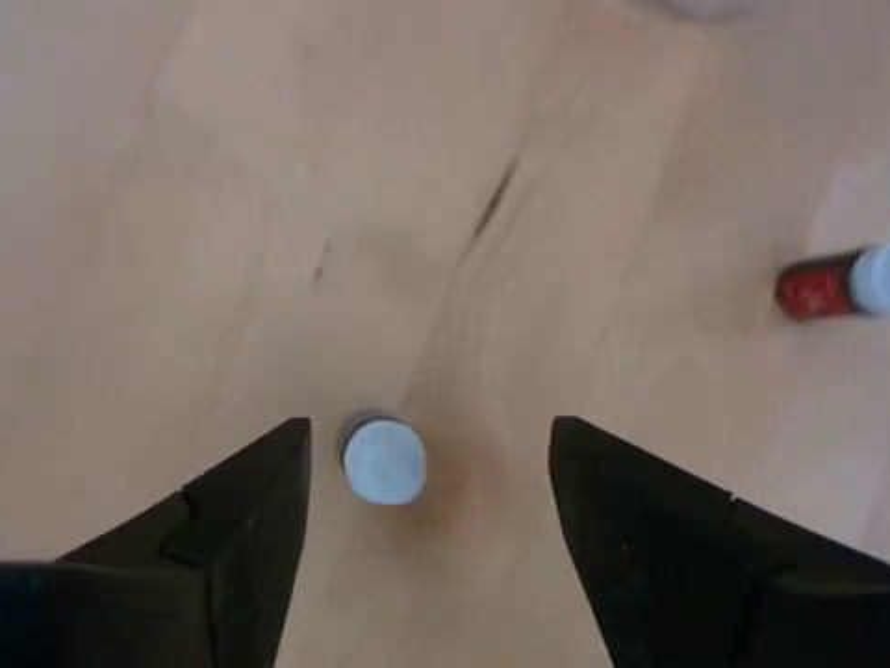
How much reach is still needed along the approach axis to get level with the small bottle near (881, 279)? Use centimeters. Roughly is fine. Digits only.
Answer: 5
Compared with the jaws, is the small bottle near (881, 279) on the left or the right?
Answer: right
